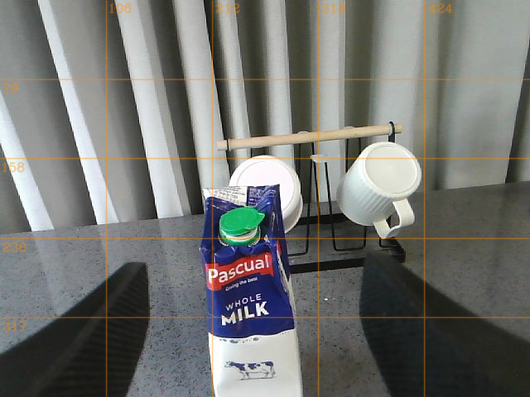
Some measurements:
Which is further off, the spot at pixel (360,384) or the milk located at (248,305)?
The spot at pixel (360,384) sits farther back.

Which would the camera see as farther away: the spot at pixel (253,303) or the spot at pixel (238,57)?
Probably the spot at pixel (238,57).

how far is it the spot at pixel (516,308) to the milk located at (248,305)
The distance is about 33.7 cm.

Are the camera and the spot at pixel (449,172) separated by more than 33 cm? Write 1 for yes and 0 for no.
1

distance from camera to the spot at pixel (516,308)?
45.8 cm or so.

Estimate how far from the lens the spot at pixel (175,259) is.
Maybe 59.4 cm.

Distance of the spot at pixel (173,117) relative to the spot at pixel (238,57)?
They're about 15.0 cm apart.

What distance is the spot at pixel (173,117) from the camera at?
I'd say 66.4 cm.

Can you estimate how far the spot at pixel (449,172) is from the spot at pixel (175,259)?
It comes to 51.7 cm.

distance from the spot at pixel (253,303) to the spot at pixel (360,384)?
I get 16.4 cm.

